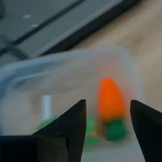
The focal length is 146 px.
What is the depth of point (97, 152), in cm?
21.0
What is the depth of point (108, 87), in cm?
21.1
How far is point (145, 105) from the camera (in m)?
0.093
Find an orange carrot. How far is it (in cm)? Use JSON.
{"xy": [110, 99], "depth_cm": 20.1}
